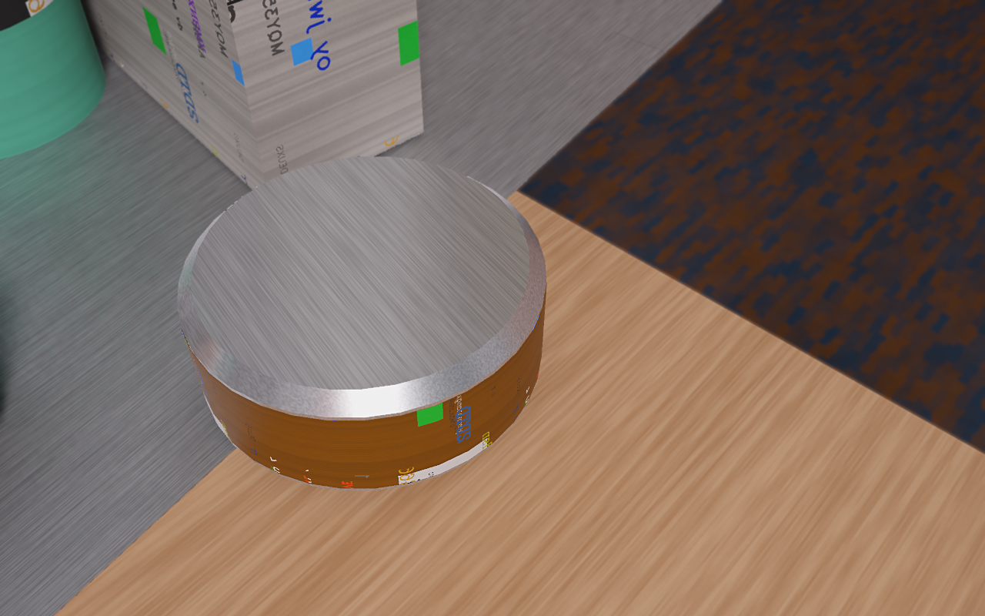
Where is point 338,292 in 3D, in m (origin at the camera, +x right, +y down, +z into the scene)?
(-0.034, -0.003, 0.205)

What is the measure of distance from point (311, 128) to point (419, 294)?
0.091 meters

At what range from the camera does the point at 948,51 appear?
1.950 metres

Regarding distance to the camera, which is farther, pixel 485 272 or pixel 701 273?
pixel 701 273

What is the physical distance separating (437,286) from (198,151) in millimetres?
131

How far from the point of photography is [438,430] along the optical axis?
19.6 cm

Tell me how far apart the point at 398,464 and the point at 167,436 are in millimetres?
61

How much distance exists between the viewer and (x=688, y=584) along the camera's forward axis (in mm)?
196

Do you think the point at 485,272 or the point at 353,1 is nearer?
the point at 485,272

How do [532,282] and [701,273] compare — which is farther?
[701,273]

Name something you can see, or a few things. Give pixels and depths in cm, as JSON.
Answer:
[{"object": "can", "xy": [365, 321], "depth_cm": 19.9}]

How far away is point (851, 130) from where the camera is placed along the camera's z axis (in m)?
1.751

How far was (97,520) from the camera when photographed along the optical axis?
0.670ft

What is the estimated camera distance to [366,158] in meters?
0.238

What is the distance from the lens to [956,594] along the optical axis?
195 millimetres

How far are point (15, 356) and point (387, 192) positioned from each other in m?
0.105

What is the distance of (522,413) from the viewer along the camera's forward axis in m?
0.226

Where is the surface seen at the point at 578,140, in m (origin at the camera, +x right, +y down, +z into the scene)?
(0.160, -0.312, 1.722)
